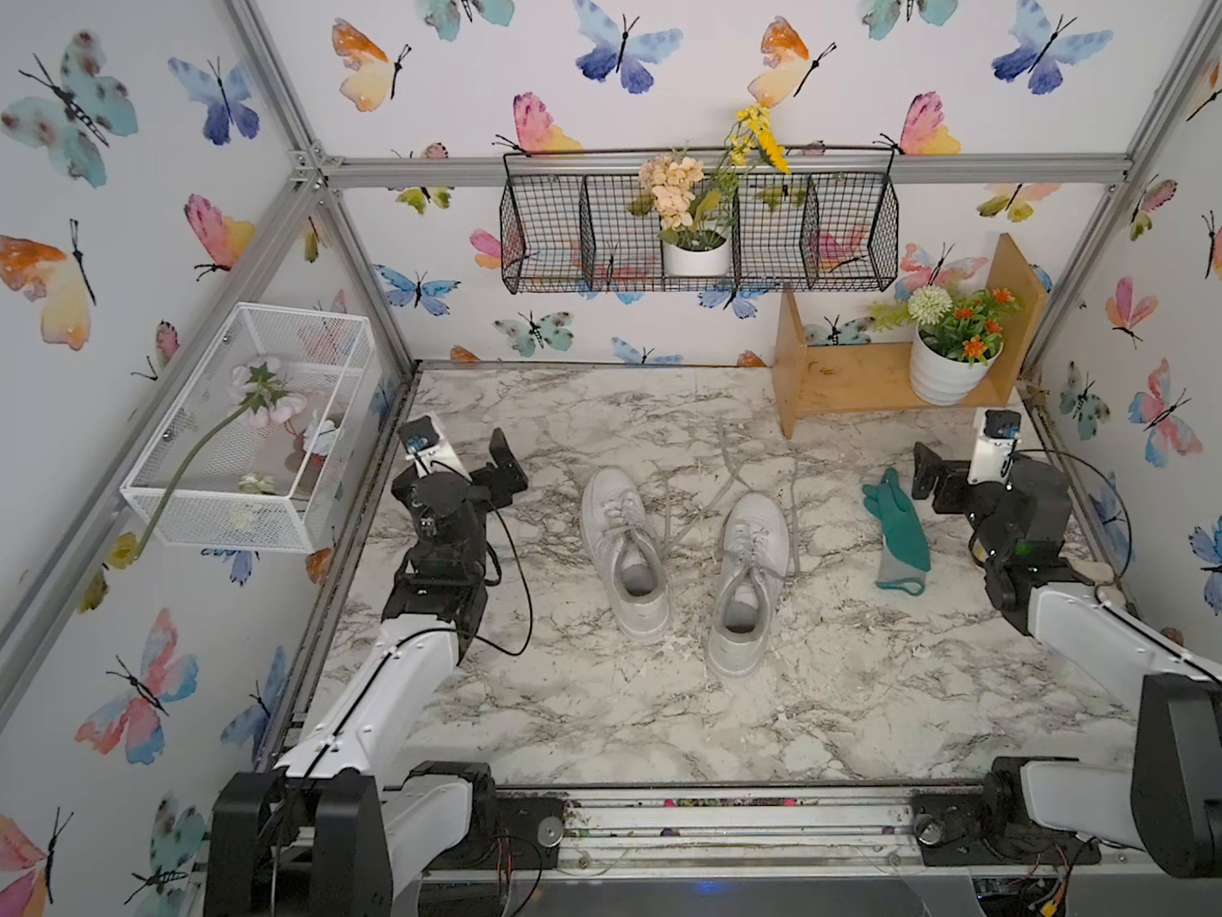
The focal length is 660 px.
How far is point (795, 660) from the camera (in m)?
0.889
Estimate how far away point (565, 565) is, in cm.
97.4
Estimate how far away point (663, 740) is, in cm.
82.2
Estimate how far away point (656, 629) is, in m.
0.872
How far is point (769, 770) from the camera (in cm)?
80.0
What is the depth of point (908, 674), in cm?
87.5
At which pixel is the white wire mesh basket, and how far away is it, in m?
(293, 393), 0.766 m
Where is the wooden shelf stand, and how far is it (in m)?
(813, 379), 1.130 m
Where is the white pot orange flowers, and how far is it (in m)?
(956, 337), 0.999 m
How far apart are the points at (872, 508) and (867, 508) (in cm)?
1.2
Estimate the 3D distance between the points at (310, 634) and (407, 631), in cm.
51.0
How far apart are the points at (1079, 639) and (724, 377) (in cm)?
75.9
